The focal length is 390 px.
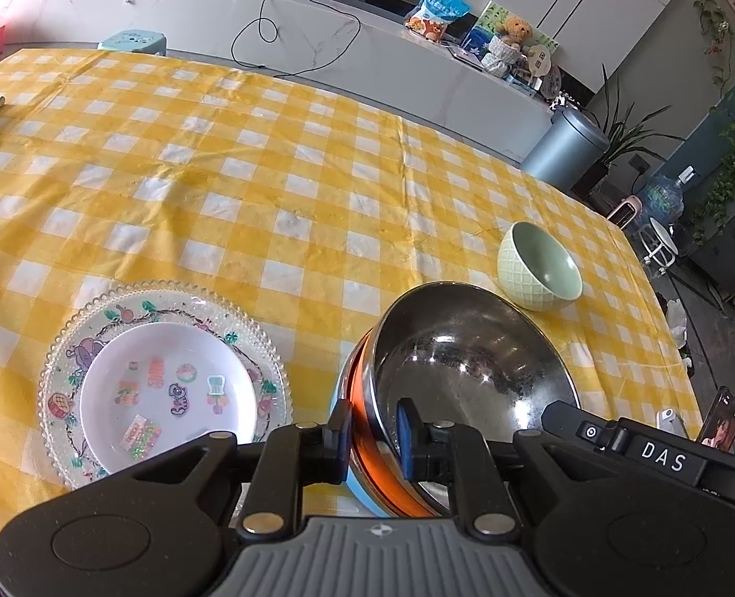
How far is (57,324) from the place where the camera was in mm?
198

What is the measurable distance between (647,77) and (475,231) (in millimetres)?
2021

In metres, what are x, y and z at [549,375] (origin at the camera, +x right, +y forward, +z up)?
(0.101, 0.199, -0.042)

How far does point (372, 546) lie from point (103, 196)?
13.00 inches

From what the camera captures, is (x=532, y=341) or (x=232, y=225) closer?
(x=532, y=341)

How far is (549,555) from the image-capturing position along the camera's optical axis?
1.83 inches

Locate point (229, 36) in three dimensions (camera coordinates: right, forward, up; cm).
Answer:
(-52.3, 117.9, 99.2)

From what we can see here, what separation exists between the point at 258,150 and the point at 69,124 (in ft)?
0.711

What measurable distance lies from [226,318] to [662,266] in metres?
2.388

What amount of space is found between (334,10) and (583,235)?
1229mm

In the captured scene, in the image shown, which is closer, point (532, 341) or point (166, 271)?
point (532, 341)

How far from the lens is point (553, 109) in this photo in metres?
1.504

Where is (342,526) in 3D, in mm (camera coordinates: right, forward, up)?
(-4, 58, -38)

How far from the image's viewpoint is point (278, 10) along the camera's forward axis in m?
1.130

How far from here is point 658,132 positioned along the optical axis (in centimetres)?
161.9

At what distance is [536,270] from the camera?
16.03 inches

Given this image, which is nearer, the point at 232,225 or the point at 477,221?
the point at 232,225

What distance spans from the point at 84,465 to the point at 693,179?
9.241ft

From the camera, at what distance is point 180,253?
0.267 meters

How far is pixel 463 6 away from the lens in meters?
1.294

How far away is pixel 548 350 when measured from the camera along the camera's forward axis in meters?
0.201

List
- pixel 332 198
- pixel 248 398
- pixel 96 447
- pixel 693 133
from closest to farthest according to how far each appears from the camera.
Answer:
pixel 96 447 → pixel 248 398 → pixel 332 198 → pixel 693 133

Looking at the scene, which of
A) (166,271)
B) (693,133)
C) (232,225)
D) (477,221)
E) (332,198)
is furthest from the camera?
(693,133)
